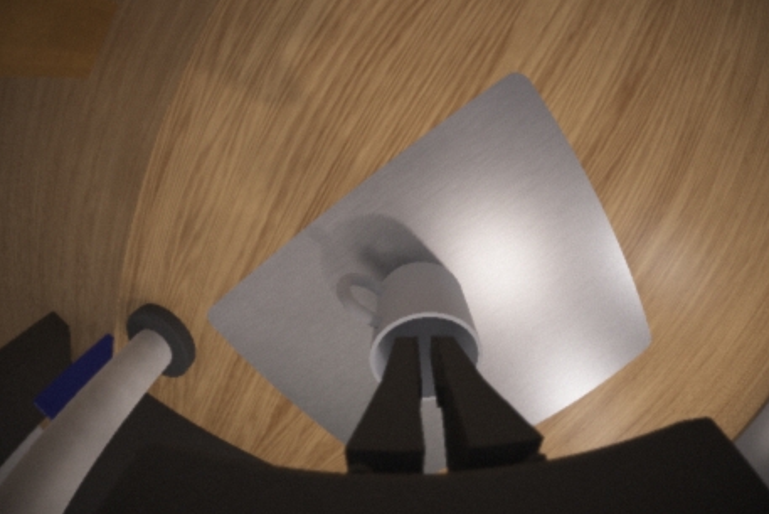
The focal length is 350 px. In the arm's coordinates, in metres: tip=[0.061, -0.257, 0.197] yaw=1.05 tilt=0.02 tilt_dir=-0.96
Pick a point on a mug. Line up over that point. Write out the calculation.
Mug: at (413, 300)
Spot straight below the gripper: (410, 225)
Error right in the picture ≈ 0.000 m
Error up in the picture ≈ -0.032 m
Picture right, in the arm's axes = (cos(yaw), sin(yaw)) = (cos(1.05), sin(1.05)) = (0.498, 0.867)
Picture up, in the arm's axes = (-sin(yaw), cos(yaw)) = (-0.867, 0.498)
Move = error right * picture right + error up * picture up = 0.000 * (0.498, 0.867) + (-0.032) * (-0.867, 0.498) = (0.028, -0.016) m
Target = tip + move = (0.061, -0.257) + (0.028, -0.016) = (0.089, -0.273) m
Distance to move = sqrt(0.028^2 + (-0.016)^2) = 0.032 m
Lined up before the move (within 0.02 m)? 0.032 >= 0.02, so no
